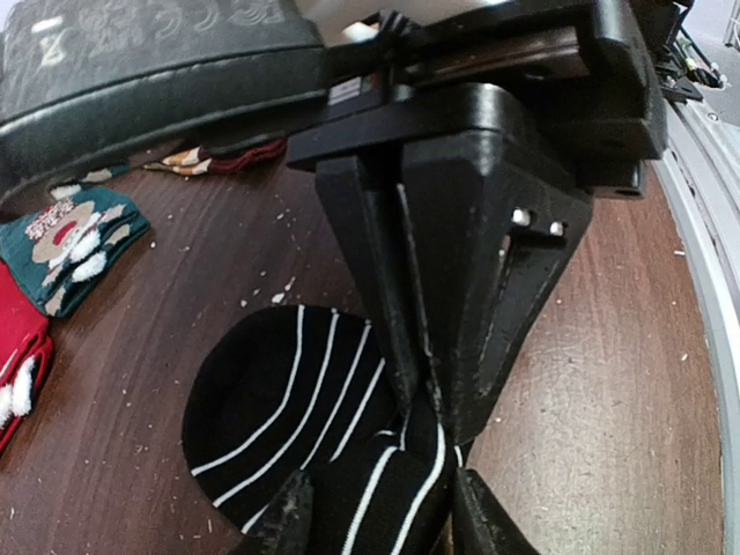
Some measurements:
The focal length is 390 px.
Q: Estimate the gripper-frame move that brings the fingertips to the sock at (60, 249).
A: Left 204 millimetres, up 30 millimetres, forward 114 millimetres
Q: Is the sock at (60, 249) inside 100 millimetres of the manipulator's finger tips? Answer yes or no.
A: No
